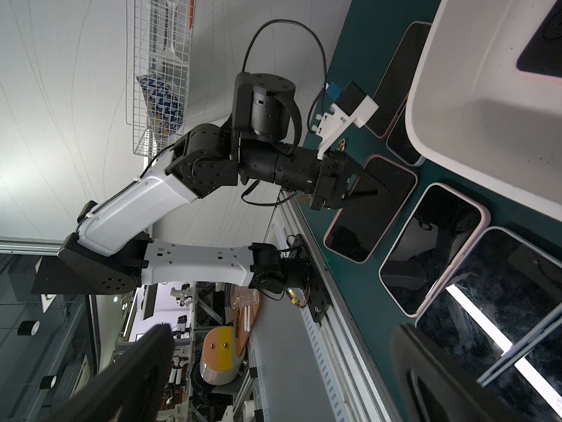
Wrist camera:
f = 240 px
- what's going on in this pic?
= A black and white robot arm reaches over a dark green table with several phones lying on it, next to a white bin, in a workshop-like room.
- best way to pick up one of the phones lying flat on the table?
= grip gently by its side edges
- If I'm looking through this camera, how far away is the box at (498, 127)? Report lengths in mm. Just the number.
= 238
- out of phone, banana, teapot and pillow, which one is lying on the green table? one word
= phone
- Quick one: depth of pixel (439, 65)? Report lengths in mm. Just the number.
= 239
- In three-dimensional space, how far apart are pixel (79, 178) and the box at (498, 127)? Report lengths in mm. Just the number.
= 832
